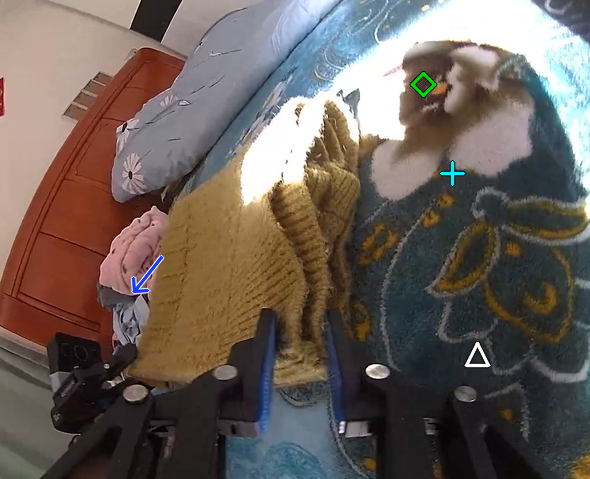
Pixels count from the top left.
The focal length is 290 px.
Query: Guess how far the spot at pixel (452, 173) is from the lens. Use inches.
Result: 5.0 inches, roughly.
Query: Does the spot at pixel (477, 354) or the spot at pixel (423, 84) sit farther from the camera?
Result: The spot at pixel (423, 84) lies farther out.
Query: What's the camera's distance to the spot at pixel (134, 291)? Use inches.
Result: About 22.5 inches.
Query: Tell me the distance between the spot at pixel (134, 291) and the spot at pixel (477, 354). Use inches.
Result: 25.5 inches or so.
